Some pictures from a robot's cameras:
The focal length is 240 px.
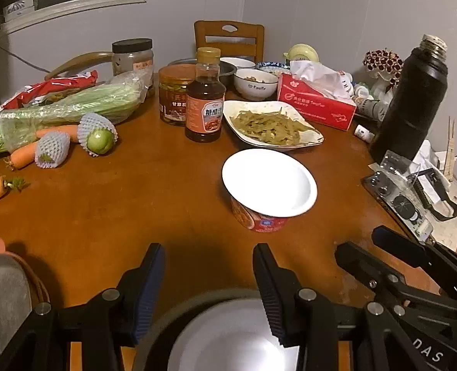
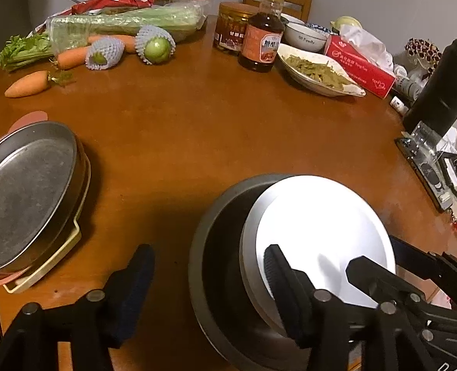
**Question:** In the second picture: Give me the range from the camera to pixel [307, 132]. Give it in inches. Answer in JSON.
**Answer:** {"answer_in": 11.5}

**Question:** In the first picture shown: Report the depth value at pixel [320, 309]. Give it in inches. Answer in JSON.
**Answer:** {"answer_in": 2.7}

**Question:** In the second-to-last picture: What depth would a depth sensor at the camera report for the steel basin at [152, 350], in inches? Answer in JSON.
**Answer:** {"answer_in": 5.0}

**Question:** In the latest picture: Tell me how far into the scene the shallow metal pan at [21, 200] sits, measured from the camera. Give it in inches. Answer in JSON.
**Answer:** {"answer_in": 5.2}

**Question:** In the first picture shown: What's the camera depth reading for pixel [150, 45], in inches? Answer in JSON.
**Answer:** {"answer_in": 17.0}

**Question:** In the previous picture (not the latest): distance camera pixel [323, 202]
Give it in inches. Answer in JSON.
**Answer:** {"answer_in": 12.5}

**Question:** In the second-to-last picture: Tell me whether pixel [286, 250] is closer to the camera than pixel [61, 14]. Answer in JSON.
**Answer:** {"answer": true}

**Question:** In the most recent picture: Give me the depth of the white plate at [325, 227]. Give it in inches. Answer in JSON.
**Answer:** {"answer_in": 6.3}

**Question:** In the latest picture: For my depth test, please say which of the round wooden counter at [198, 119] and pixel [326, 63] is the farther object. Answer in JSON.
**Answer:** {"answer": "pixel [326, 63]"}

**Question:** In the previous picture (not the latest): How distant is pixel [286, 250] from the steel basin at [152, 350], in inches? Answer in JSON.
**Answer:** {"answer_in": 6.9}

